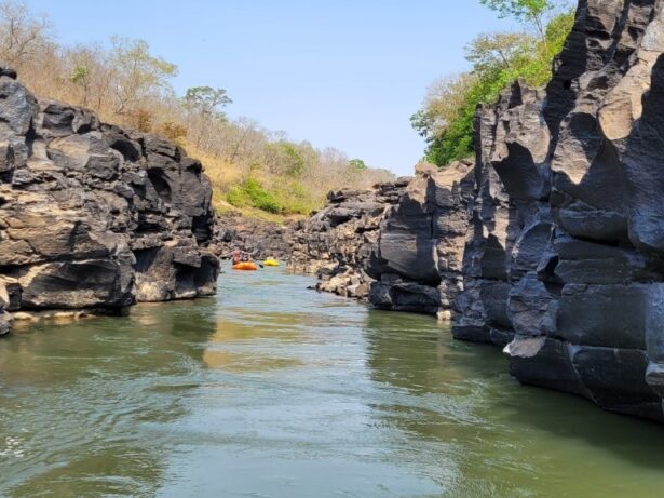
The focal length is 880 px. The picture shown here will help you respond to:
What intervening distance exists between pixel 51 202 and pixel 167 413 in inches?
289

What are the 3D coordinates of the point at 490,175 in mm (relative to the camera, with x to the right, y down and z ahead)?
(2502, -1158, 13922)

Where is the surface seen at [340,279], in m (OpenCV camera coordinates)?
(0.28, 0.98, 28.50)

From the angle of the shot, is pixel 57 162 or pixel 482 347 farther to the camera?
pixel 57 162

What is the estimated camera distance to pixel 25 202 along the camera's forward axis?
14547 mm

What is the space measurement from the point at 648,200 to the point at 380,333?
9964 millimetres

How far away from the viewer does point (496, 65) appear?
117ft

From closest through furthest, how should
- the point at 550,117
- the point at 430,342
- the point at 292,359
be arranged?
the point at 550,117, the point at 292,359, the point at 430,342

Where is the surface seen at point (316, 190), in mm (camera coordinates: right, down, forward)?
(-1280, -4934, 74684)

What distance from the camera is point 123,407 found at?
28.7 ft

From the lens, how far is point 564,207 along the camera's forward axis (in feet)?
27.3

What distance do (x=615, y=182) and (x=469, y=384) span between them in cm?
406

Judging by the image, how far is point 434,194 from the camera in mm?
19148

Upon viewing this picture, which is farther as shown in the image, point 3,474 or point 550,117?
point 550,117

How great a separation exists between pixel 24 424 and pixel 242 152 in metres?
62.6

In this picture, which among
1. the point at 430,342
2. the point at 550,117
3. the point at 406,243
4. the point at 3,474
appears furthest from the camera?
the point at 406,243

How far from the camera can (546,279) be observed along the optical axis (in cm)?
962

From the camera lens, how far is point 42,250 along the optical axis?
577 inches

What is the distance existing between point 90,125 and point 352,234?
11.6 metres

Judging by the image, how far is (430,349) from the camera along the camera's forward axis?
14.1 metres

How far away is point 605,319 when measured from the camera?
7671 mm

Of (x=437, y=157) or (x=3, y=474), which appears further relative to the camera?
(x=437, y=157)

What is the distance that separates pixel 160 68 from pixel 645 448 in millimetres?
52591
